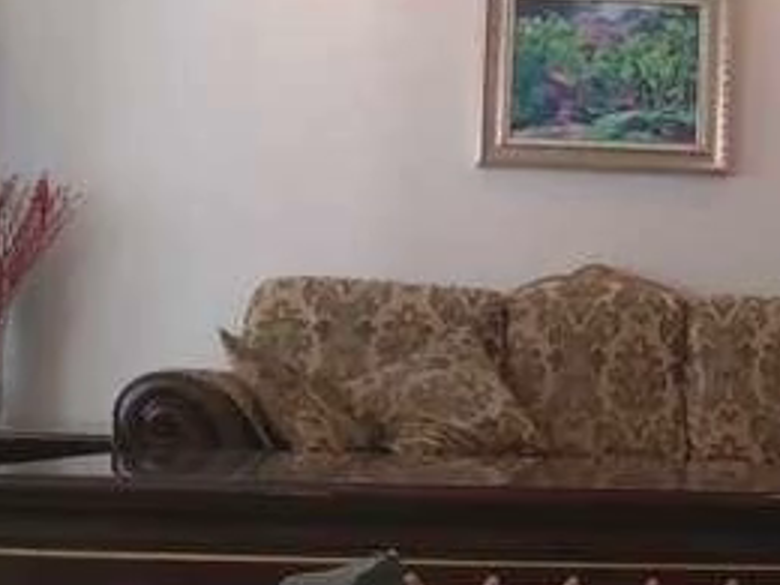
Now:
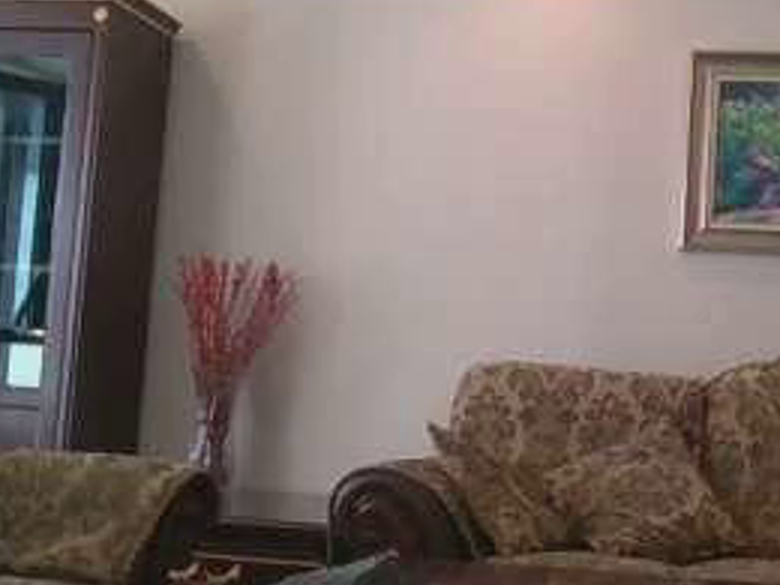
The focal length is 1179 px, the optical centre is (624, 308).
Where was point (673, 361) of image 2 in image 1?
[471, 273]
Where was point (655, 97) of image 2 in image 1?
[450, 11]
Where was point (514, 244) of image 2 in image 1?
[306, 159]
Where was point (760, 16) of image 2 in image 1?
out of view
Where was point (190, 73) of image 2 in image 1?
out of view
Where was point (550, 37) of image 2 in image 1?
out of view
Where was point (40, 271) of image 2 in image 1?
out of view
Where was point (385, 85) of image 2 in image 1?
out of view
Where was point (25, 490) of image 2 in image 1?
out of view
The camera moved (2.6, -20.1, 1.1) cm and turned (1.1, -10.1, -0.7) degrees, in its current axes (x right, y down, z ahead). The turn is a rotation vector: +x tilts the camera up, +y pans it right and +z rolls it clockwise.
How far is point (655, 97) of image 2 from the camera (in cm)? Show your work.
Match in image 1: (450, 11)
Lens distortion: small
Without the rotation = (450, 11) rotated by (-1.1, 10.1, 0.7) degrees = (663, 37)
Shift in y = 37 − 97 = -60 px
Pixels from centre = 37 − 308 = -271 px
Depth = (focal length × move down − pixels from centre × move ahead) ÷ shift = (1179 × (-20.1) − (-271) × 1.1) ÷ (-60) = (-23697.9 − (-298.1)) ÷ (-60) = -23399.8 ÷ (-60) = 390.0 cm
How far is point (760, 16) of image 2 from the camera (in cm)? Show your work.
Match in image 1: out of view, so can't triangulate
Depth by eye ≈ 381.4 cm
